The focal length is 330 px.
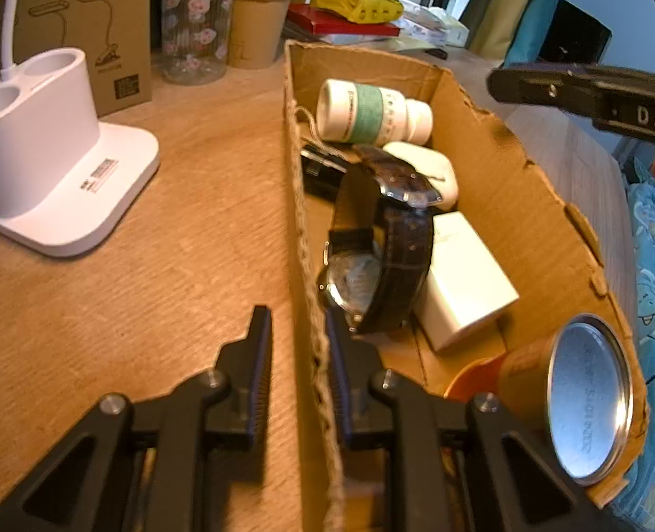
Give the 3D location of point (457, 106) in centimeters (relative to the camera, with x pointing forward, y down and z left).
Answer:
(19.5, -10.7, -9.3)

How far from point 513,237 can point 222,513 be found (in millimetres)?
184

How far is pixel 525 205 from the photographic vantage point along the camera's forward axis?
0.148 m

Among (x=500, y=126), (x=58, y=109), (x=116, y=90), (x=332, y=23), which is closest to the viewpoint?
(x=58, y=109)

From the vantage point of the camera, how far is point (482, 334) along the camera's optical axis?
0.157 meters

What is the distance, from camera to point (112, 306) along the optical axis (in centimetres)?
12.2

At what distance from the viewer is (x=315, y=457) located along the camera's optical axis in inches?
4.33

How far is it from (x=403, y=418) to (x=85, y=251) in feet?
0.501

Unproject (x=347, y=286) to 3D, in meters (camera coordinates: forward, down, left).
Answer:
(0.144, 0.009, -0.009)

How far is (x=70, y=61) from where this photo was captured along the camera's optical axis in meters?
0.118

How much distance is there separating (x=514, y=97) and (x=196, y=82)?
0.255 metres

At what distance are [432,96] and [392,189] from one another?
0.560 ft

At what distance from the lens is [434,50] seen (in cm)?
46.3

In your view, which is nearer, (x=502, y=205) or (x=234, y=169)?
(x=502, y=205)

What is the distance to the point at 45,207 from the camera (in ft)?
0.401

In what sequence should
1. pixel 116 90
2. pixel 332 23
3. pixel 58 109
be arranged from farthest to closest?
pixel 332 23, pixel 116 90, pixel 58 109

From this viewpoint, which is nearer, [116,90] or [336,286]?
[336,286]

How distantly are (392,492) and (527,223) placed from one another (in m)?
0.145

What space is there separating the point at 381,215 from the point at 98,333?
0.124 m

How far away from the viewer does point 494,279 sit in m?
0.138

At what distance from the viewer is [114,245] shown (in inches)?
5.44

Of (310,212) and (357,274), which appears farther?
(310,212)

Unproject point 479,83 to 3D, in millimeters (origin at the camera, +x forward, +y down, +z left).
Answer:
(428, -284, -255)
